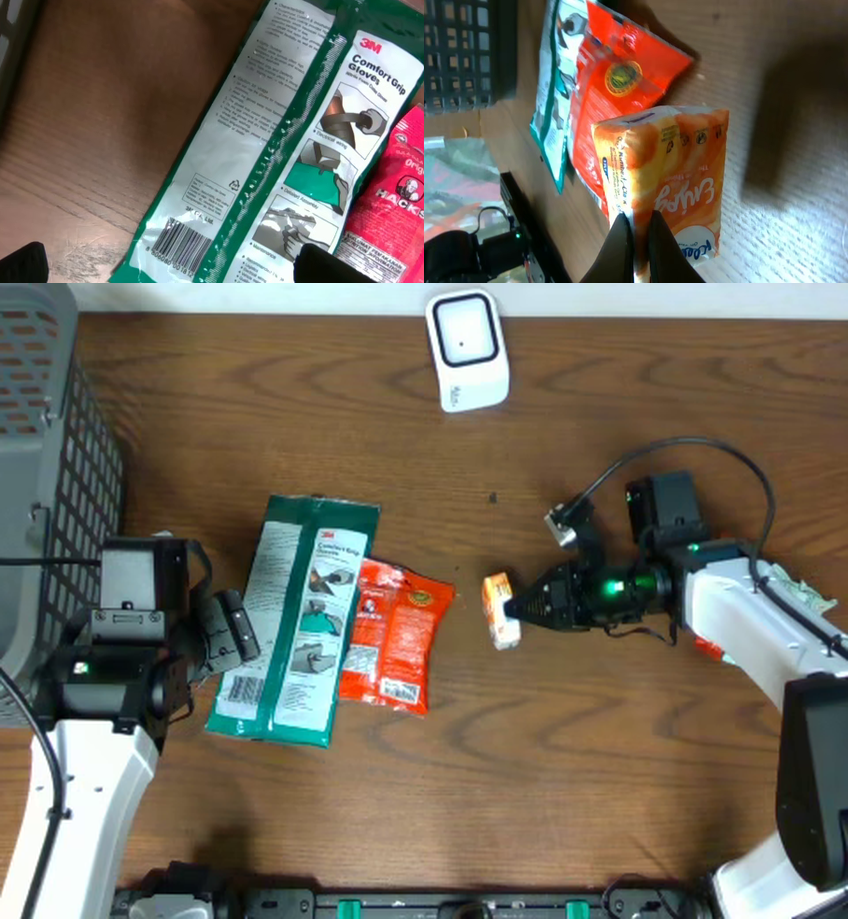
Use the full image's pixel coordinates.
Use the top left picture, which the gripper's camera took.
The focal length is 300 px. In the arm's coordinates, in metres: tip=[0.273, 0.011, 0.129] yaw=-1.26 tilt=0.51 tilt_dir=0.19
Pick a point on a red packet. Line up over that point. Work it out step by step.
Red packet: at (415, 199)
Where the gripper would land: (155, 206)
Error right in the picture ≈ 0.182 m
Error up in the picture ≈ 0.009 m
Picture right, in the arm's axes = (cos(yaw), sin(yaw)) = (cos(-1.26), sin(-1.26)) = (0.306, -0.952)
Picture up, in the arm's axes = (-sin(yaw), cos(yaw)) = (0.952, 0.306)
Move = error right · picture right + error up · picture up = 0.182 · (0.306, -0.952) + 0.009 · (0.952, 0.306) = (0.064, -0.171) m
Goal = tip + move = (0.273, 0.011) + (0.064, -0.171) = (0.337, -0.160) m
Distance to move = √(0.064² + (-0.171)²) = 0.183 m
Already lined up (within 0.02 m)? 0.183 ≥ 0.02, so no
